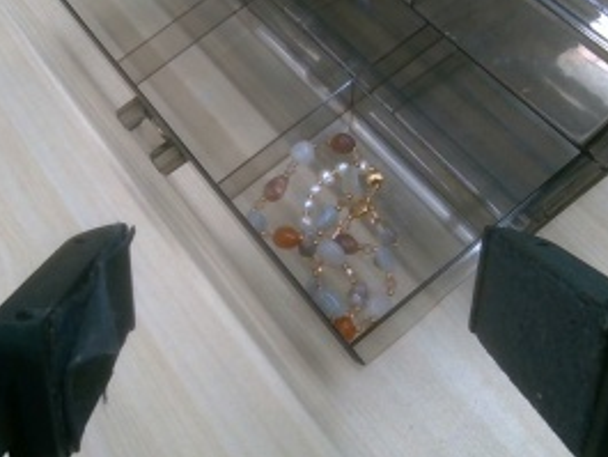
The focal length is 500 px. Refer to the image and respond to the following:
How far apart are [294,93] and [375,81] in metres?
0.04

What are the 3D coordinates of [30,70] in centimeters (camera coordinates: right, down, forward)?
(-14.2, -8.2, 24.4)

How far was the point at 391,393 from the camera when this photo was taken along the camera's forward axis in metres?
0.20

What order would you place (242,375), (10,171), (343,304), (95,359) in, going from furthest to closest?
(10,171)
(242,375)
(343,304)
(95,359)

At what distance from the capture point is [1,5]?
0.848 feet

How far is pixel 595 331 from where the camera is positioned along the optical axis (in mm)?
73

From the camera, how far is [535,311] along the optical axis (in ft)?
0.28

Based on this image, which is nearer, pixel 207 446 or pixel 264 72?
pixel 207 446

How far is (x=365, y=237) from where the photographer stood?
0.592 ft

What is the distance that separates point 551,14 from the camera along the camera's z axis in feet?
0.44

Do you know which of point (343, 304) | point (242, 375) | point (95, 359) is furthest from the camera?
point (242, 375)

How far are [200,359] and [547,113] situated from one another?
148 mm

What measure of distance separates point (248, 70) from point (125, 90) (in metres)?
0.06

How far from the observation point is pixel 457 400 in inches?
7.73

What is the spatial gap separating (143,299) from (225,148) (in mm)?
80

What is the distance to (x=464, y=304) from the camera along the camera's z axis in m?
0.21

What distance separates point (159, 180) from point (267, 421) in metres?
0.11

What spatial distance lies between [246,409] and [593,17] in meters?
0.17

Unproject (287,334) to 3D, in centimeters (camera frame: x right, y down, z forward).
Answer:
(-0.7, 4.2, 20.1)

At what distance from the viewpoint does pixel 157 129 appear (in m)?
0.18

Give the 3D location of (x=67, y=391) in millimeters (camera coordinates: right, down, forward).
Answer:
(-34, 23, 68)

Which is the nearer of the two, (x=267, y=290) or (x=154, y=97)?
(x=267, y=290)

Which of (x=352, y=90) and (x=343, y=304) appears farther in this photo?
(x=352, y=90)
